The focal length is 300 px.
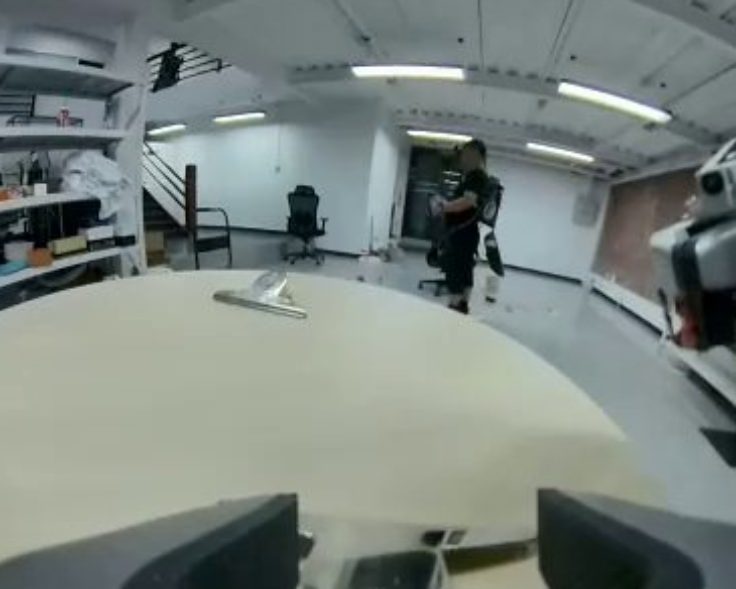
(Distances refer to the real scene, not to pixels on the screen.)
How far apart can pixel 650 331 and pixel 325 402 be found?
5110 millimetres

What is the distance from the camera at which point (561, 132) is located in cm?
431.9

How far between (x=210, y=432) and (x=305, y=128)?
224.73 inches

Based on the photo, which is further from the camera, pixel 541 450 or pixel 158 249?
pixel 158 249

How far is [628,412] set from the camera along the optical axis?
1.63 m

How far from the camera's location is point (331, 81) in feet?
12.50

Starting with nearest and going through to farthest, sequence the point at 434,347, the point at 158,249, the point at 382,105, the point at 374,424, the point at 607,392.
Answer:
the point at 374,424, the point at 434,347, the point at 607,392, the point at 158,249, the point at 382,105

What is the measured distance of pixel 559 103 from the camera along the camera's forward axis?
3.37 meters

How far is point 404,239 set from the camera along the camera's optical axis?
575.5 centimetres

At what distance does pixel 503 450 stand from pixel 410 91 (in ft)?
16.64

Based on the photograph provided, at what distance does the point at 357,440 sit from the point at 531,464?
0.14m

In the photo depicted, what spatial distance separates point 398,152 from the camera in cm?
549.0

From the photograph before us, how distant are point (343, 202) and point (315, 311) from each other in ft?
16.15

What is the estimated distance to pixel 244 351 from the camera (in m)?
0.34

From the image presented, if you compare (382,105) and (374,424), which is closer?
(374,424)

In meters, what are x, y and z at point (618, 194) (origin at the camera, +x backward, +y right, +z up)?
(-4.631, 4.632, 2.106)

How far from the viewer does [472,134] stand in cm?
497.4

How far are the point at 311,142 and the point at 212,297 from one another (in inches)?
207.00

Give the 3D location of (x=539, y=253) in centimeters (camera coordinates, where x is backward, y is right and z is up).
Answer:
(-520.3, 317.8, 86.6)

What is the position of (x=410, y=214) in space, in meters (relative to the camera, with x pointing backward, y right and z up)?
(-5.658, 0.767, 1.504)

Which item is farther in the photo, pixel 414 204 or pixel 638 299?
pixel 414 204

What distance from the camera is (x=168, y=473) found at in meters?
0.17

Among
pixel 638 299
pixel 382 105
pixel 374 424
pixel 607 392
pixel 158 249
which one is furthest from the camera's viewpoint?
pixel 382 105
